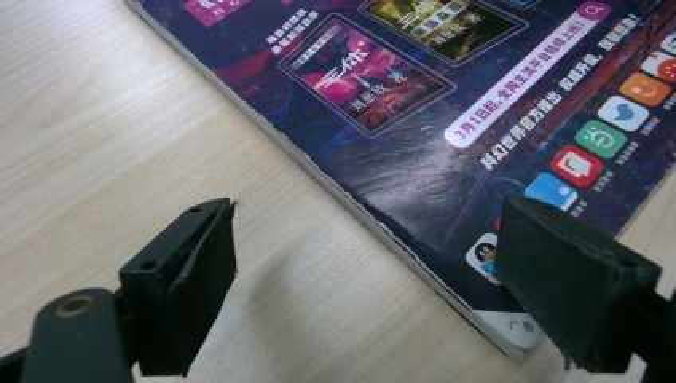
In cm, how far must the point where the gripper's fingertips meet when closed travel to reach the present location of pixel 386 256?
1.5

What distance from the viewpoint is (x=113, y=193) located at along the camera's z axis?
13.7 cm

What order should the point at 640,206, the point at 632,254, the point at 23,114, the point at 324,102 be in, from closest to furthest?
the point at 632,254 → the point at 640,206 → the point at 324,102 → the point at 23,114

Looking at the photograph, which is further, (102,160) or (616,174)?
(102,160)

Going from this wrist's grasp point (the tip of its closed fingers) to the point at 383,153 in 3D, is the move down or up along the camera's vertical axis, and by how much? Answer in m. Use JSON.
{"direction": "up", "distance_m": 0.021}

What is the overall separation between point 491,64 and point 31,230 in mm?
192

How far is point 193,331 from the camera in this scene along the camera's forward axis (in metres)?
0.07

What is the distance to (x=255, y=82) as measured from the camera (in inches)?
5.70

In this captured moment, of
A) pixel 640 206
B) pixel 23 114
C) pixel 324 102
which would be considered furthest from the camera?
pixel 23 114

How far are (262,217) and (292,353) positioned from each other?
0.153 ft

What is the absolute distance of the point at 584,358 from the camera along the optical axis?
0.204 ft

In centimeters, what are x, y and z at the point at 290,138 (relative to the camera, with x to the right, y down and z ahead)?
(-1.8, -2.0, 13.0)

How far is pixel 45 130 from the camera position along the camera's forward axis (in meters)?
0.16

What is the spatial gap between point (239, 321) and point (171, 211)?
0.05m

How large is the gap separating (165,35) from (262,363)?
0.515 ft

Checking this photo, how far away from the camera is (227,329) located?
0.11 meters

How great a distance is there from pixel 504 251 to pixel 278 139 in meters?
0.09

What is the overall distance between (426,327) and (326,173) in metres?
0.06

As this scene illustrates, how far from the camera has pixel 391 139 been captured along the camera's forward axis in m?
0.13

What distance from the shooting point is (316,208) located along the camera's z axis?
4.90 inches

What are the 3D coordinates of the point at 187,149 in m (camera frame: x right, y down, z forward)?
(-0.063, -0.018, 0.143)

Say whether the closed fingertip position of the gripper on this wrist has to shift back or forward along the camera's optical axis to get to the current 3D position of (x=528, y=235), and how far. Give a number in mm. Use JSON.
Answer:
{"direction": "back", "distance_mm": 38}

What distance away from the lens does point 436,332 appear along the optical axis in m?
0.10

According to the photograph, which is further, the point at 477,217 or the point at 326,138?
the point at 326,138

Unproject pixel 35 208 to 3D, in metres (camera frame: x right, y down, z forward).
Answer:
(-0.121, 0.007, 0.137)

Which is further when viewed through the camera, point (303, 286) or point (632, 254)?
point (303, 286)

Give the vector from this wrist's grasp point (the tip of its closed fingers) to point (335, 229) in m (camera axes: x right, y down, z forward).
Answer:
(-0.011, 0.005, 0.007)
